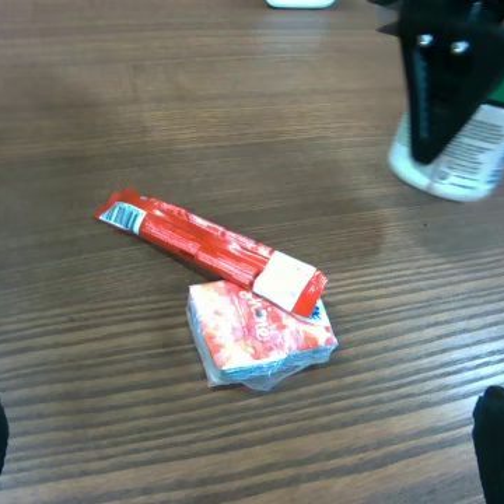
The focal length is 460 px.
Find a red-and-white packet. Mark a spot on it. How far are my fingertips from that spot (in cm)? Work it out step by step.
Where the fingertips would meet: at (237, 413), depth ~ 9.5 cm
Red-and-white packet: at (263, 270), depth ~ 25.1 cm
Forward = object depth - fingertip depth = 25.1 - 9.5 = 15.6 cm
Right of the fingertips ~ 1.3 cm
Down from the fingertips ~ -2.4 cm
Straight-line distance = sqrt(forward**2 + right**2 + down**2) = sqrt(15.6**2 + 1.3**2 + (-2.4)**2) = 15.8 cm
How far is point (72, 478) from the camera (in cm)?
21.4
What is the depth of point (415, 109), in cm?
24.7
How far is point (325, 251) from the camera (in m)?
0.31
